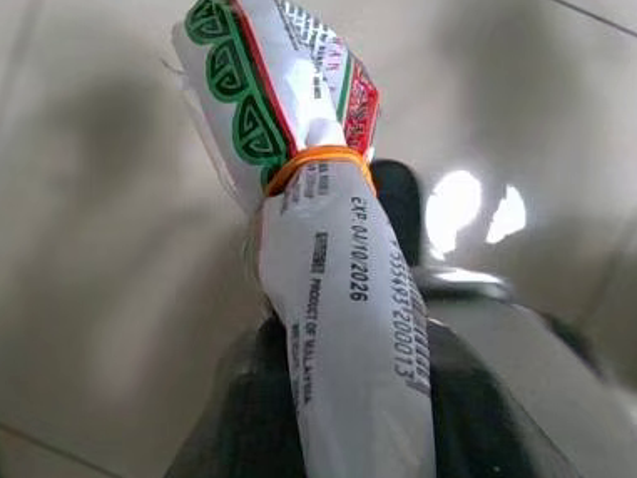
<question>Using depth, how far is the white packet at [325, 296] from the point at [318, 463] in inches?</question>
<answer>around 0.8 inches</answer>
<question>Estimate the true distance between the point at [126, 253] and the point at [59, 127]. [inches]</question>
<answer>around 5.1 inches</answer>
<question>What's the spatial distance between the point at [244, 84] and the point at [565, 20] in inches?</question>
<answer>around 21.5 inches</answer>
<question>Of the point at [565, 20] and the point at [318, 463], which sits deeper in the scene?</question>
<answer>the point at [565, 20]</answer>
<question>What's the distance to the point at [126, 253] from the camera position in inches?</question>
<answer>around 24.8 inches</answer>
